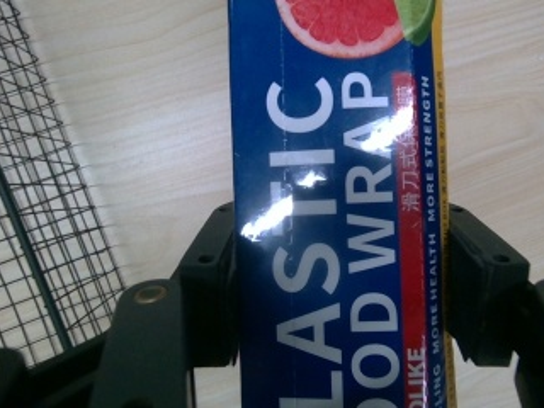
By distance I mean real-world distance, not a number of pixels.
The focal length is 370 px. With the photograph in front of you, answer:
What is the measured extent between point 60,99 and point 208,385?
0.641 ft

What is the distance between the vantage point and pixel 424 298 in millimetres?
69

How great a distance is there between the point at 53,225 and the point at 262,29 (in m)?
0.207

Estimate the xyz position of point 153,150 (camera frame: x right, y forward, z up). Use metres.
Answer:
(-0.071, 0.228, 0.032)

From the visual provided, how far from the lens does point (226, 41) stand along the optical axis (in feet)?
0.743

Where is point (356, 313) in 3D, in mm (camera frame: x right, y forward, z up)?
(16, 69, -21)

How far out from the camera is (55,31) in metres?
0.221

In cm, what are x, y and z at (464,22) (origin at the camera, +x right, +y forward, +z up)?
(12.8, 23.2, 12.0)

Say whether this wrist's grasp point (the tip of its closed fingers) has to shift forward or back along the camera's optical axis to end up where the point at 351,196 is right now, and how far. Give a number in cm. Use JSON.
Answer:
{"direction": "back", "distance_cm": 4.1}

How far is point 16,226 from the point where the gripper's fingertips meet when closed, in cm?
12.6

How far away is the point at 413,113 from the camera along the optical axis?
0.070m

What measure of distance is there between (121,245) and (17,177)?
0.071 m

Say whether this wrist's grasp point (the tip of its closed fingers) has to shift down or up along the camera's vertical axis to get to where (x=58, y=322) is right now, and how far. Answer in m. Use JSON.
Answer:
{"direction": "down", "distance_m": 0.041}

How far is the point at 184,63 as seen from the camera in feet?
0.741

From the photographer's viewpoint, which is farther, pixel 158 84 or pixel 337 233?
pixel 158 84

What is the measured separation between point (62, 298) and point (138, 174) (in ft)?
0.290

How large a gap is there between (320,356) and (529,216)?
242 millimetres

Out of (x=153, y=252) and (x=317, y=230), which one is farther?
(x=153, y=252)

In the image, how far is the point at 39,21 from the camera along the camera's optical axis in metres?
0.221

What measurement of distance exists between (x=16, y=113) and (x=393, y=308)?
0.242m

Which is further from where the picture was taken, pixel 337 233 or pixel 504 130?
pixel 504 130

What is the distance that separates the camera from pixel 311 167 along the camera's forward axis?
0.071 metres

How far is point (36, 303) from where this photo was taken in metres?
0.232

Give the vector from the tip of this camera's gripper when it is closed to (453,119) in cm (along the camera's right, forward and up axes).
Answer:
(10.1, 12.4, 6.3)

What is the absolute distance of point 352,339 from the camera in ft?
0.227
